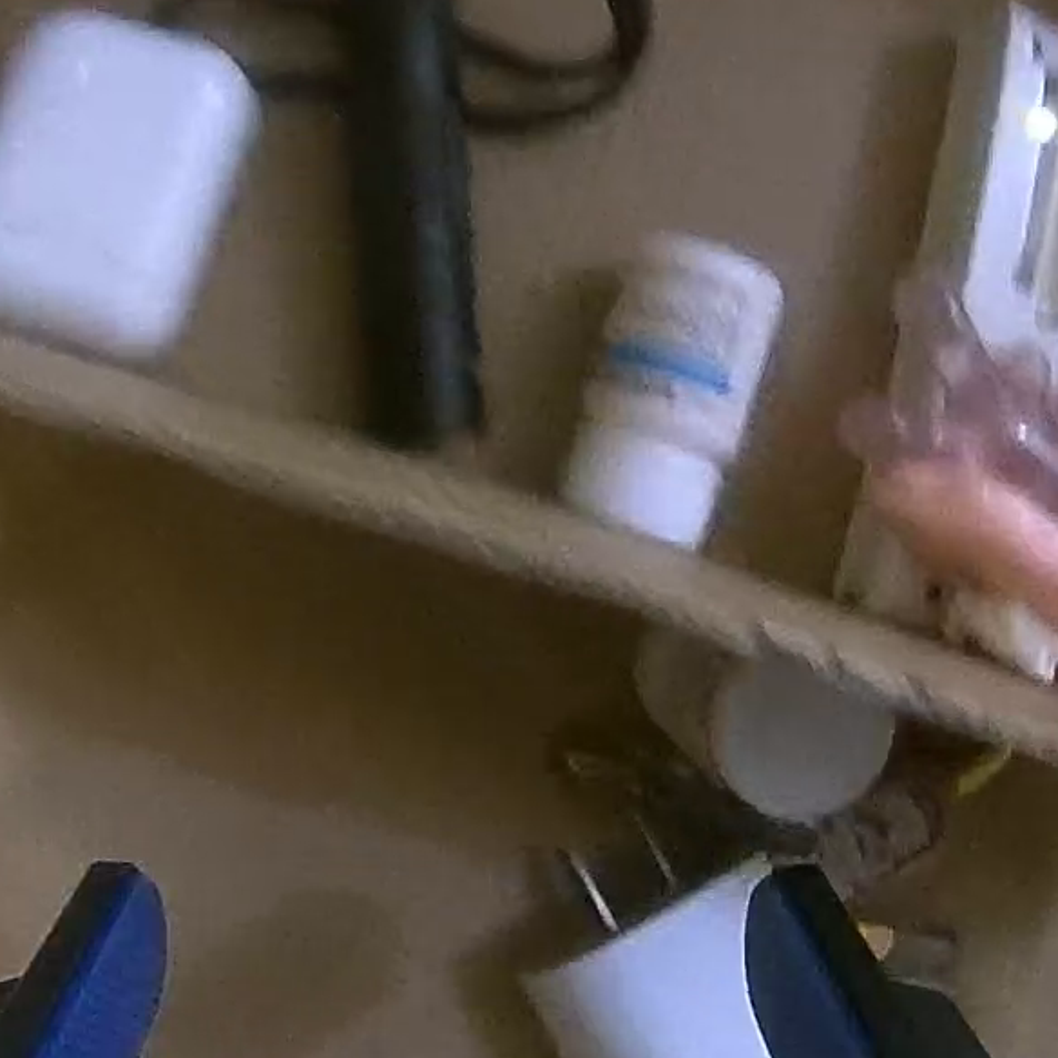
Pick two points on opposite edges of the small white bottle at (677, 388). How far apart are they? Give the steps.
True size ≈ 2.5 cm
Edges: (597, 365), (752, 411)
Size in pixels = √((752 − 597)² + (411 − 365)²) = 162 px
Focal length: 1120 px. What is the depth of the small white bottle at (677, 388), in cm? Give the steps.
Distance = focal length × true size / size in pixels = 1120 × 2.5 / 162 = 17.3 cm
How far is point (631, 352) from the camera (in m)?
0.170
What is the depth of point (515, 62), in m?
0.178
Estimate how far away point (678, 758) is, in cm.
17.5
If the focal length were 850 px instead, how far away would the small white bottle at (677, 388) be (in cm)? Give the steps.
Distance = focal length × true size / size in pixels = 850 × 2.5 / 162 = 13.1 cm
